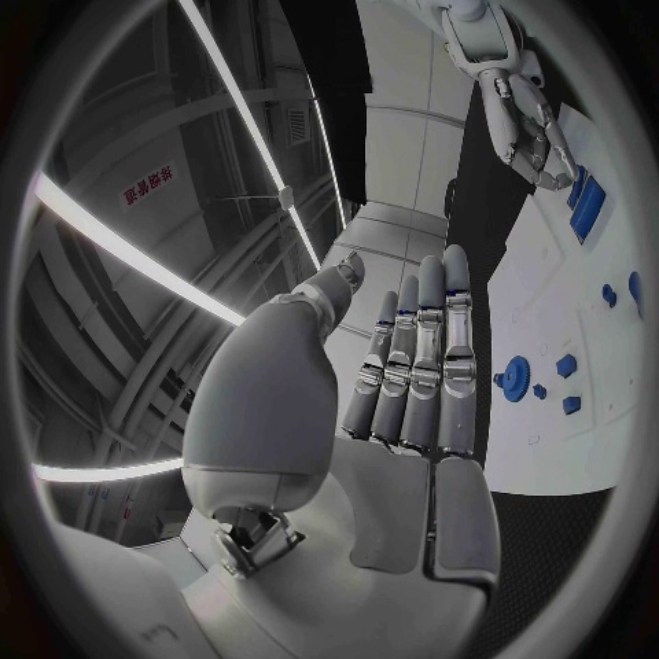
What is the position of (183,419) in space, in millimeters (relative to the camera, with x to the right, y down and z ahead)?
(-1744, 833, 1692)

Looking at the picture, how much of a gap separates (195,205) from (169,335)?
1.166m

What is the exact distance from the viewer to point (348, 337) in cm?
150.8

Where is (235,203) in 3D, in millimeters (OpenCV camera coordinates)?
(-1353, -1417, 2193)

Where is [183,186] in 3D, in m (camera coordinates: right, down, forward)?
(-1.553, -1.207, 1.363)

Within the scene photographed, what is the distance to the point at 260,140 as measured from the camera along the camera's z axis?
132.2 cm

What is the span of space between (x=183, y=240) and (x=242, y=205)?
1003mm

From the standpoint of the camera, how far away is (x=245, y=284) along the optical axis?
93.62 inches

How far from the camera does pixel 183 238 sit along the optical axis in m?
1.518

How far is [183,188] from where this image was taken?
1.370 meters

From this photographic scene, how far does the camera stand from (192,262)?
169.1 centimetres

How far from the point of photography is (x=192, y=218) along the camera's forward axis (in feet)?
5.146

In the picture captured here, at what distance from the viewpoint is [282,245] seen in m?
2.662

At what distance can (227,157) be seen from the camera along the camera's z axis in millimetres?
1856
